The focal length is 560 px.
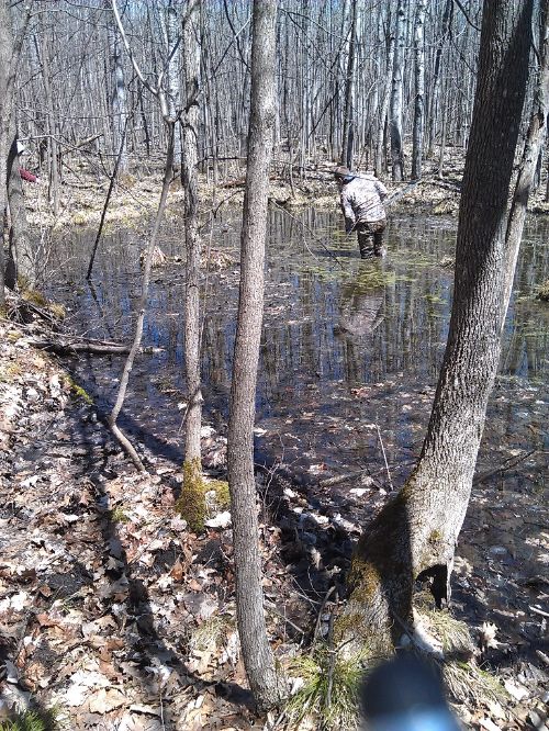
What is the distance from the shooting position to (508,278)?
4.19 meters

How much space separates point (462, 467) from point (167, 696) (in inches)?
84.7

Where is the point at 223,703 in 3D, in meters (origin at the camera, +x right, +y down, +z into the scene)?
(-0.27, 1.76, 2.92)

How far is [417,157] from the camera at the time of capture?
2708 centimetres

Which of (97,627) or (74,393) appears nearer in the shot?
(97,627)

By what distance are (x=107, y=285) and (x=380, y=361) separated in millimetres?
7547

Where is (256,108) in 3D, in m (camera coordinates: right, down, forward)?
(-0.07, -1.03, 2.24)

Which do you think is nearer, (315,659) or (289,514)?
(315,659)

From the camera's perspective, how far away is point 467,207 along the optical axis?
3.12 meters

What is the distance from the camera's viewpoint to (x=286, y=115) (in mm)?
34594

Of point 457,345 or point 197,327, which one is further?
point 197,327

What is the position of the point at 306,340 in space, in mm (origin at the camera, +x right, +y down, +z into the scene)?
(530, -404, 9188)

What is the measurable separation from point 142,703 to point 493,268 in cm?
297

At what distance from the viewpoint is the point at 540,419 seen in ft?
20.1

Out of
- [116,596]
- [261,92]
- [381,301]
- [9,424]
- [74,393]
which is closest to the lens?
[261,92]

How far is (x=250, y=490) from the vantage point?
259cm

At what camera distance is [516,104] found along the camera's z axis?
290cm

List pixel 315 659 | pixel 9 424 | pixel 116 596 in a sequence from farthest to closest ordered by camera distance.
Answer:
pixel 9 424, pixel 116 596, pixel 315 659

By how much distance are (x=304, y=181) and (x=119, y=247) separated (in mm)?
14228

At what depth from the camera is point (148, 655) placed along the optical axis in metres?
3.19

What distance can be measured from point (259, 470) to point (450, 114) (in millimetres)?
42767

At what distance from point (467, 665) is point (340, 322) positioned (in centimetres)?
741

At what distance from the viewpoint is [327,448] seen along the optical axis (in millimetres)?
5824
